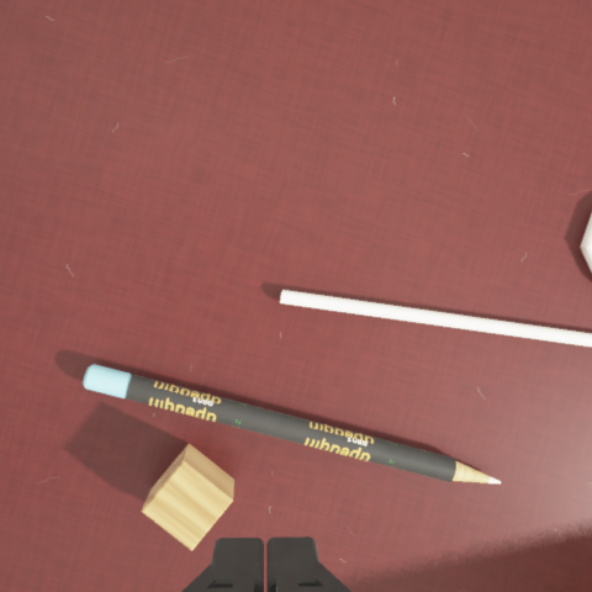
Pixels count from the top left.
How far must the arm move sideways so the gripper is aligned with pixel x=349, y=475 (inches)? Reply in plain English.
The lateral offset of pixel x=349, y=475 from the gripper fingertips is 1.2 inches right.

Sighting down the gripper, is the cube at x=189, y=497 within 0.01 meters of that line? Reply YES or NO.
NO

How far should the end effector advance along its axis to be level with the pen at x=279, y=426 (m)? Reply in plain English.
Projected onto the approach axis, the distance from the fingertips to the pen at x=279, y=426 comes to 0.089 meters.

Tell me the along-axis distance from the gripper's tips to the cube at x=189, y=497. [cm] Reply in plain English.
In the pointing direction, the distance still to close between the jaws and the cube at x=189, y=497 is 7.6 centimeters.

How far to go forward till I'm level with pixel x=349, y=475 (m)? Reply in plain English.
Counting only the direction the gripper points, pixel x=349, y=475 is ahead of the jaw tips by 0.099 meters.

